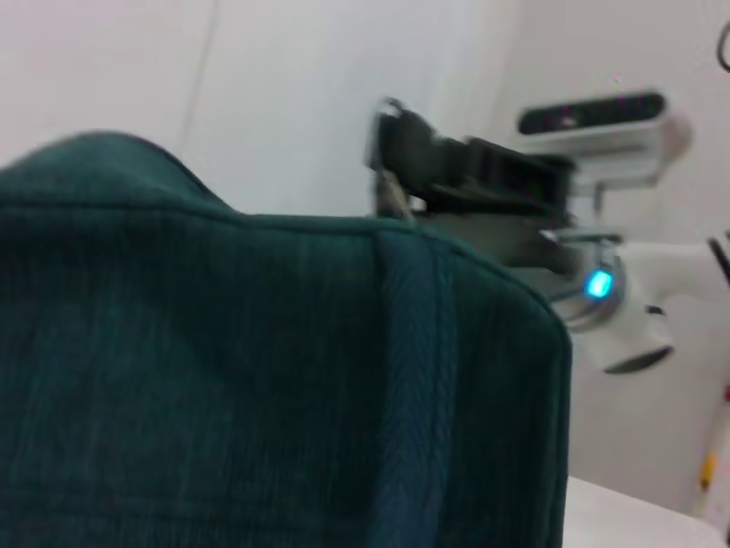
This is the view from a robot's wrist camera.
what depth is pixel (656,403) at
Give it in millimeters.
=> 1289 millimeters, roughly.
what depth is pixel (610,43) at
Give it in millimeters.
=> 1403 millimeters, roughly.
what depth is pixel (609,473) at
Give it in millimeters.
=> 1320 millimeters, roughly.
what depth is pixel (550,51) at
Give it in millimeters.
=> 1458 millimeters, roughly.
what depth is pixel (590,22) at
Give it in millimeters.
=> 1424 millimeters, roughly.
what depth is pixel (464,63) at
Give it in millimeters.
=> 1238 millimeters, roughly.
